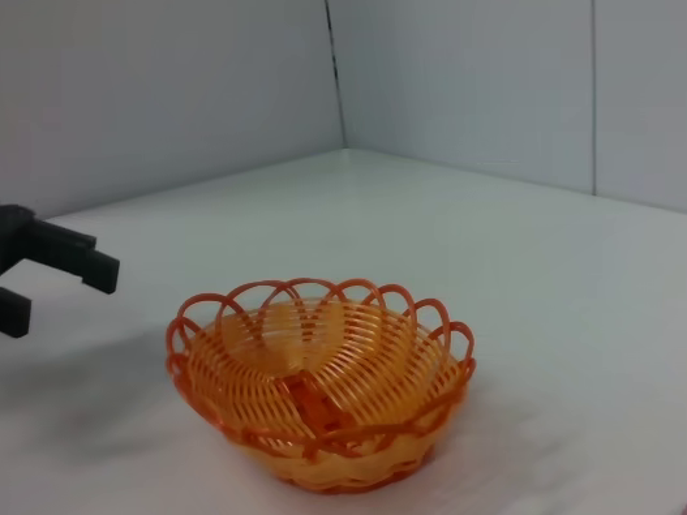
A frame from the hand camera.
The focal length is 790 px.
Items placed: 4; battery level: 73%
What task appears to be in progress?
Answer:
Picking or placing a small red item
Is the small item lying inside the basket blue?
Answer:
No, the small item inside the basket is red.
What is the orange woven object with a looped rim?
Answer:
It is a basket.
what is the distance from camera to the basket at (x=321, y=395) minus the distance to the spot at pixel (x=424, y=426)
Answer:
~3.3 inches
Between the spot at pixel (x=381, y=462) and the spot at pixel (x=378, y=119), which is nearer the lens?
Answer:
the spot at pixel (x=381, y=462)
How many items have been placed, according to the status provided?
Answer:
4 items
